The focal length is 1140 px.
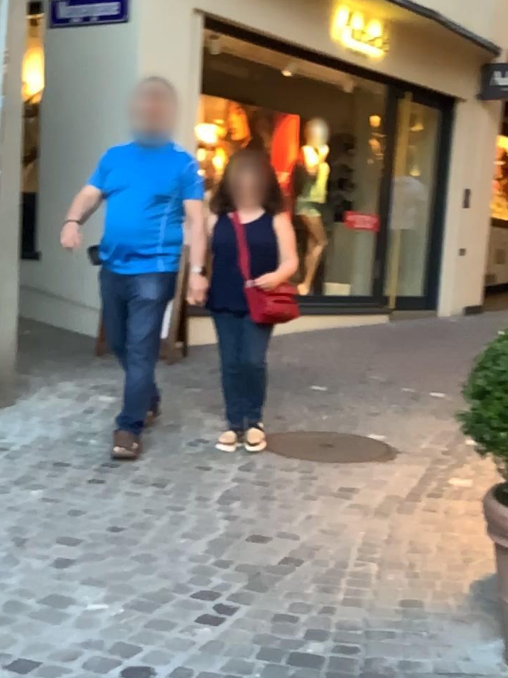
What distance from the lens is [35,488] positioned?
15.8 ft

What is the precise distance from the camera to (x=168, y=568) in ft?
12.8

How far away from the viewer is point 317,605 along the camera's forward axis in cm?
358

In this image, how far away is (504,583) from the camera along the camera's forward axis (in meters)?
2.97

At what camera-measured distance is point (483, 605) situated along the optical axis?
3.64 metres

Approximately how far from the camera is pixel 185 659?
3130 mm
